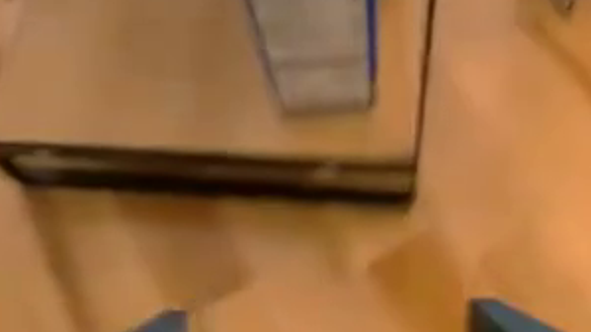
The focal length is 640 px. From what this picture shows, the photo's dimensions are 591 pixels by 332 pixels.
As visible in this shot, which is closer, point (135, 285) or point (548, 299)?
point (548, 299)

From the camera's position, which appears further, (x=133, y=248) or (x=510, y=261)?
(x=133, y=248)

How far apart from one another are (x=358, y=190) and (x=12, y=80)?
0.562 feet

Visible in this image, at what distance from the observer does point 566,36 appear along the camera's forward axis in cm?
32.8

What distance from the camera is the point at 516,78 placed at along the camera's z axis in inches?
12.64

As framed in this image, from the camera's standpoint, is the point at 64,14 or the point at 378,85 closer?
the point at 378,85

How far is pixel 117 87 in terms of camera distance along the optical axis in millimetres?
293

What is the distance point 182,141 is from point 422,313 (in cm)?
12.7

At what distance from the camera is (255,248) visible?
298 millimetres

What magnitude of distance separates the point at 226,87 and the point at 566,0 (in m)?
0.17

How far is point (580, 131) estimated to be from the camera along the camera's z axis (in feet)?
1.00

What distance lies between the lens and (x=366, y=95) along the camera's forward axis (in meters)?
0.26

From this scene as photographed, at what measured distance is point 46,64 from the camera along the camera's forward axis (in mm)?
305

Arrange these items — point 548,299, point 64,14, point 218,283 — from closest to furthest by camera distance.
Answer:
point 548,299 < point 218,283 < point 64,14

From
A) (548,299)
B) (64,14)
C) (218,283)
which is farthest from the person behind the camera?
(64,14)

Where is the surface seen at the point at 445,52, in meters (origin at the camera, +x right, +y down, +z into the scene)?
(0.075, -0.057, 0.332)

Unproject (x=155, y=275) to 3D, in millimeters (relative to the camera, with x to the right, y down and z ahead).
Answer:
(-66, 52, 298)

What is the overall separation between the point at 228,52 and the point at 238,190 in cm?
6.5

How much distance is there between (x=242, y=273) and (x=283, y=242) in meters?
0.02

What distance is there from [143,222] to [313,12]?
14.7 cm

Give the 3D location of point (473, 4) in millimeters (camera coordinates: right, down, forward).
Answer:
(92, -83, 343)

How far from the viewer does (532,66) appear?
32.3 cm

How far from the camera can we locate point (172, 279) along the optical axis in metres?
0.30
